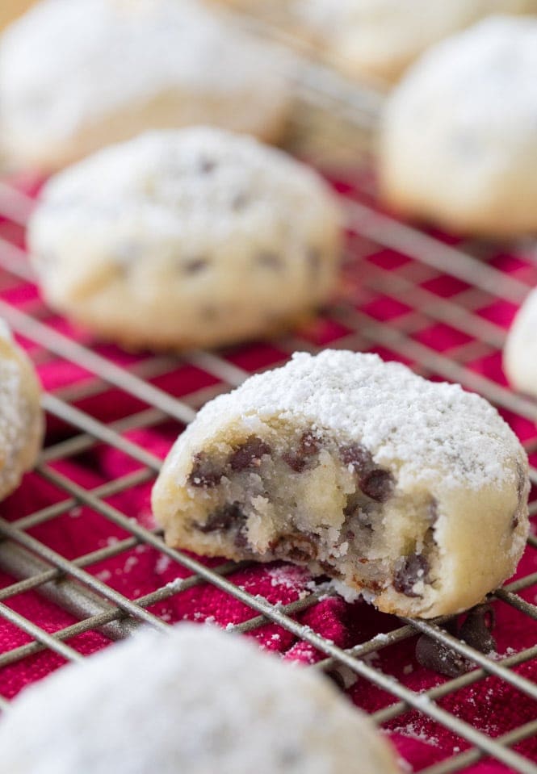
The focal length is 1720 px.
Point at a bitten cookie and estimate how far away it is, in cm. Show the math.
Pixel: (353, 482)
Endpoints: (172, 453), (524, 511)
Apparent size = √((524 − 172)² + (511 − 453)²) = 357 px
Actual size ≈ 3.8 cm
Depth = focal length × actual size ÷ apparent size = 1720 × 3.8 ÷ 357 = 18.3 cm
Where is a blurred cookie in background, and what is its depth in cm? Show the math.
Pixel: (186, 240)
Endpoints: (31, 243), (338, 236)
Apparent size = √((338 − 31)² + (243 − 236)²) = 307 px
Actual size ≈ 4.4 cm
Depth = focal length × actual size ÷ apparent size = 1720 × 4.4 ÷ 307 = 24.7 cm
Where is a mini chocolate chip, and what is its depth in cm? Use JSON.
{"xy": [440, 658], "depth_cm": 17.9}
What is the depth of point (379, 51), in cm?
32.7
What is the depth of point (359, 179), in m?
0.308
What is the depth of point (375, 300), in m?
0.260
